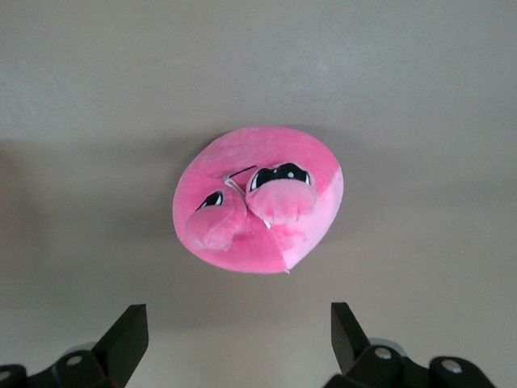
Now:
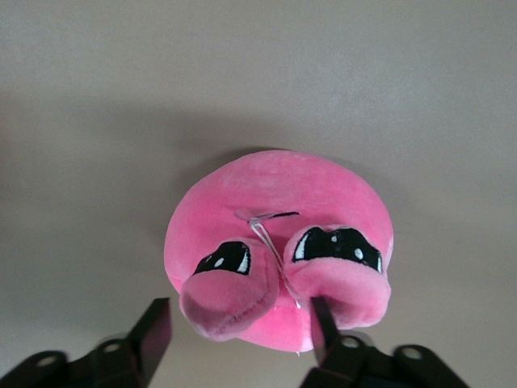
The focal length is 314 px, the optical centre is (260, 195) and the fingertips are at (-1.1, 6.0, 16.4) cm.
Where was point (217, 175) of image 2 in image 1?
[198, 158]
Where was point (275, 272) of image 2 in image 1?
[243, 201]
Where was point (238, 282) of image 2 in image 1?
[215, 209]
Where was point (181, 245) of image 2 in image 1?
[182, 212]
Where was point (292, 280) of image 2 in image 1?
[252, 203]
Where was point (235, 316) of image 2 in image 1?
[216, 228]
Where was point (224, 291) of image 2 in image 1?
[206, 216]
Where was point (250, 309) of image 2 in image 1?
[225, 222]
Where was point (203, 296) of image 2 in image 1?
[195, 223]
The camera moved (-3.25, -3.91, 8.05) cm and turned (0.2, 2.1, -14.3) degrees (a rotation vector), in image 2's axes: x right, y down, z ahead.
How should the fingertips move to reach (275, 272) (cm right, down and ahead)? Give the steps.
Same point in image 1: (243, 201)
Lens distortion: small
With the camera's turn undone = (243, 201) rotated by (-0.2, -2.1, 14.3) degrees = (230, 196)
Disparity in y = 196 − 272 = -76 px
Pixels from centre = 196 − 195 = 1 px
Depth = (focal length × move down − pixels from centre × move ahead) / disparity = (314 × (-3.91) − 1 × 8.05) / (-76) = (-1227.74 − 8.05) / (-76) = -1235.79 / (-76) = 16.3 cm
Right of the camera = (x − centre x) × depth / focal length = (275 − 260) × 16.3 / 314 = 0.8 cm
Down from the camera = (y − centre y) × depth / focal length = (272 − 195) × 16.3 / 314 = 4.0 cm
From the fingertips = (right, down, depth) − fingertips = (0.8, 4.0, 16.3) − (-1.1, 6.0, 16.4) = (1.9, -2.0, -0.1) cm
Between the fingers? no
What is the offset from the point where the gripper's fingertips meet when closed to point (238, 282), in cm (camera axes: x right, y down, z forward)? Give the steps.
Same point in image 1: (215, 209)
Lens distortion: small
With the camera's turn undone = (215, 209) rotated by (-0.2, -2.1, 14.3) degrees = (201, 197)
Disparity in y = 197 − 282 = -85 px
Pixels from centre = 197 − 195 = 2 px
Depth = (focal length × move down − pixels from centre × move ahead) / disparity = (314 × (-3.91) − 2 × 8.05) / (-85) = (-1227.74 − 16.1) / (-85) = -1243.84 / (-85) = 14.6 cm
Right of the camera = (x − centre x) × depth / focal length = (238 − 260) × 14.6 / 314 = -1.0 cm
Down from the camera = (y − centre y) × depth / focal length = (282 − 195) × 14.6 / 314 = 4.0 cm
From the fingertips = (right, down, depth) − fingertips = (-1.0, 4.0, 14.6) − (-1.1, 6.0, 16.4) = (0.1, -2.0, -1.8) cm
Between the fingers? no
